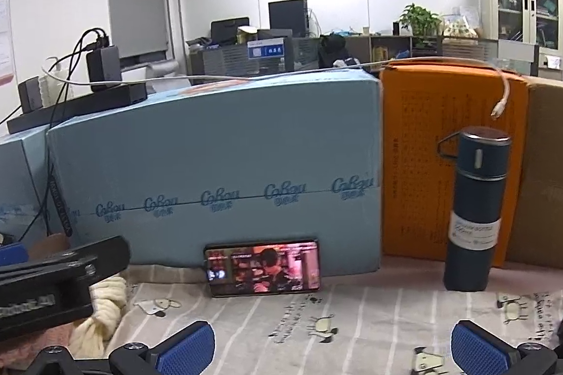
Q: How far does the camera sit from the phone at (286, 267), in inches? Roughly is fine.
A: Approx. 19 inches
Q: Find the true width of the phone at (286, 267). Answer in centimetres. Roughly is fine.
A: Approx. 7 centimetres
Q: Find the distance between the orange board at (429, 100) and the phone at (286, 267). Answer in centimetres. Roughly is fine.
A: Approx. 29 centimetres
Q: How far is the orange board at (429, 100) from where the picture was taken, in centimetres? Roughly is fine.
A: Approx. 45 centimetres
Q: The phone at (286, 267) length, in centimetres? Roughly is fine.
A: Approx. 16 centimetres
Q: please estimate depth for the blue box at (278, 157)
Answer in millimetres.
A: Approx. 441 millimetres
